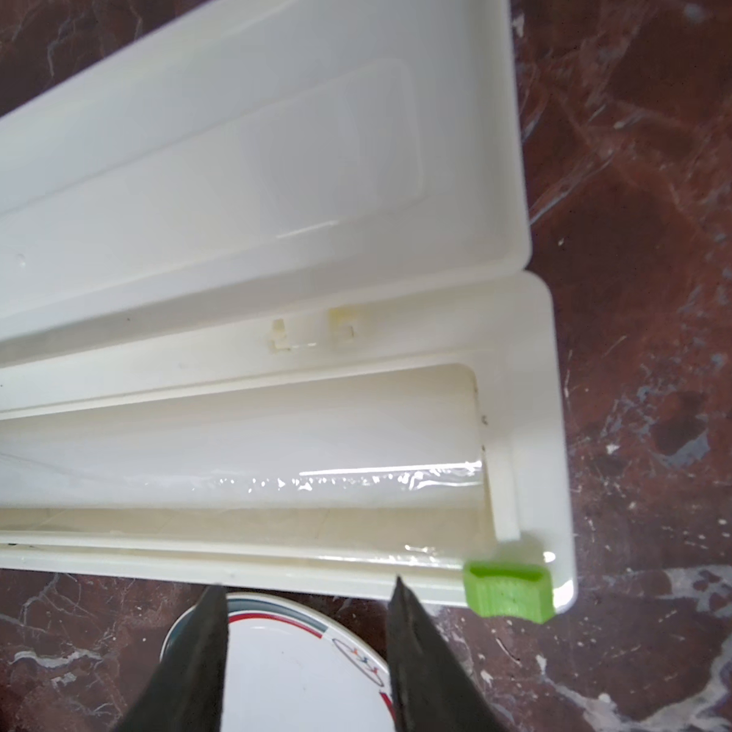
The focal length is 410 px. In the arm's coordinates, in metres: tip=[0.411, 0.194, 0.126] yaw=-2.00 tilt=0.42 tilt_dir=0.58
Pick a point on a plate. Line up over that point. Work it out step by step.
Plate: pixel (308, 677)
Going straight down, the gripper lands at: (393, 422)
Offset right in the picture: about -0.041 m
Offset up in the picture: about -0.160 m
Picture right, in the arm's axes = (cos(yaw), sin(yaw)) = (cos(-2.00), sin(-2.00)) = (-0.416, -0.909)
Picture up, in the arm's axes = (-sin(yaw), cos(yaw)) = (0.909, -0.416)
Move = offset right * picture right + offset up * picture up = -0.041 * (-0.416, -0.909) + (-0.160) * (0.909, -0.416) = (-0.128, 0.104) m
Target = tip + move = (0.411, 0.194) + (-0.128, 0.104) = (0.283, 0.298) m
Distance to move = sqrt((-0.128)^2 + 0.104^2) = 0.165 m
Lined up before the move (within 0.02 m)? 0.165 >= 0.02, so no
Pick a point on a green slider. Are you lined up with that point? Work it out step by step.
Green slider: pixel (503, 588)
Going straight down, the gripper lands at: (393, 422)
Offset right in the picture: about 0.045 m
Offset up in the picture: about -0.009 m
Picture right, in the arm's axes = (cos(yaw), sin(yaw)) = (cos(-2.00), sin(-2.00)) = (-0.416, -0.909)
Picture up, in the arm's axes = (-sin(yaw), cos(yaw)) = (0.909, -0.416)
Move = offset right * picture right + offset up * picture up = 0.045 * (-0.416, -0.909) + (-0.009) * (0.909, -0.416) = (-0.027, -0.037) m
Target = tip + move = (0.411, 0.194) + (-0.027, -0.037) = (0.384, 0.157) m
Distance to move = sqrt((-0.027)^2 + (-0.037)^2) = 0.046 m
Lined up (within 0.02 m)? 0.046 >= 0.02, so no
